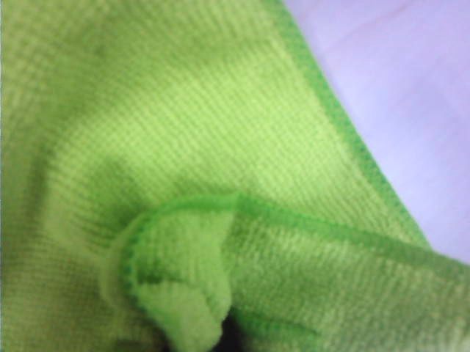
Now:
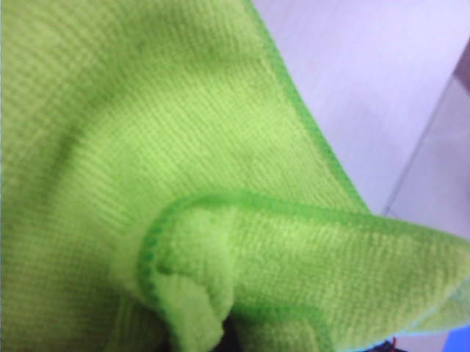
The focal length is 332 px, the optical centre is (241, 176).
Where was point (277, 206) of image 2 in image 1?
moved
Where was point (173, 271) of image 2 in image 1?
moved
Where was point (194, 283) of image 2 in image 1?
moved
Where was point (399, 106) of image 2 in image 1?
out of view
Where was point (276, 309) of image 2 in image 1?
moved
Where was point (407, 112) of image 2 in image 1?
out of view
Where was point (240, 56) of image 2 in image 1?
moved
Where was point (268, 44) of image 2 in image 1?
moved
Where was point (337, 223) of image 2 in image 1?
moved
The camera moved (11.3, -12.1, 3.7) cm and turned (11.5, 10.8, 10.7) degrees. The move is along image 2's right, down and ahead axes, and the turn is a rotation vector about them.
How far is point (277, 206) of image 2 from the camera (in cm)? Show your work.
Match in image 1: it moved, so can't triangulate
Depth: about 9.8 cm
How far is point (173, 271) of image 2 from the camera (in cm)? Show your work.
Match in image 1: it moved, so can't triangulate
Depth: about 7.6 cm
